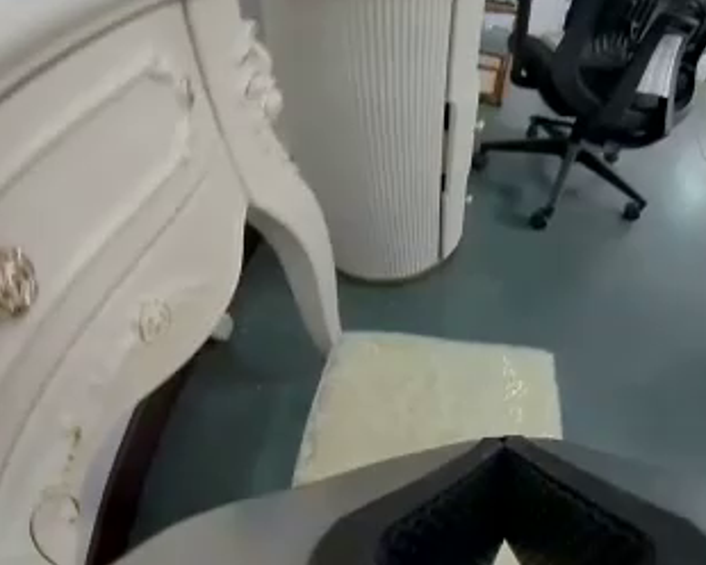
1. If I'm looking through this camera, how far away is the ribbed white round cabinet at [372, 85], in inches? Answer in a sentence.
Relative to the camera, the ribbed white round cabinet at [372, 85] sits at a depth of 20.4 inches.
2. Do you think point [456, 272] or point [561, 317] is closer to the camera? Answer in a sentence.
Of point [456, 272] and point [561, 317], nearest the camera position is point [561, 317].
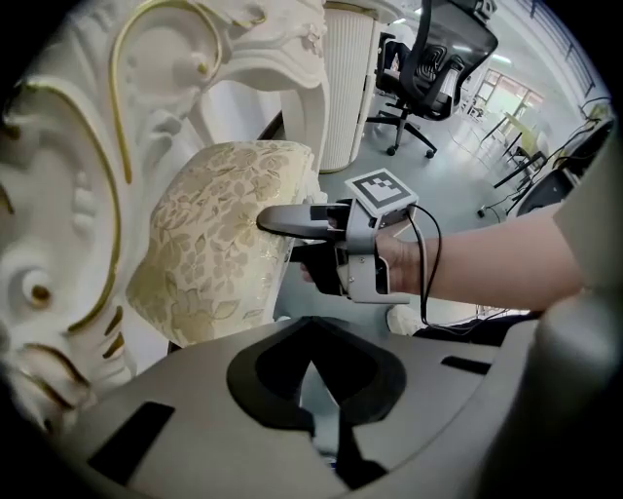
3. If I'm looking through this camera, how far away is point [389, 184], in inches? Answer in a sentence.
Relative to the camera, point [389, 184] sits at a depth of 6.2 inches.
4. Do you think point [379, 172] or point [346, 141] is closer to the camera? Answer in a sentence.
Of point [379, 172] and point [346, 141], nearest the camera position is point [379, 172].
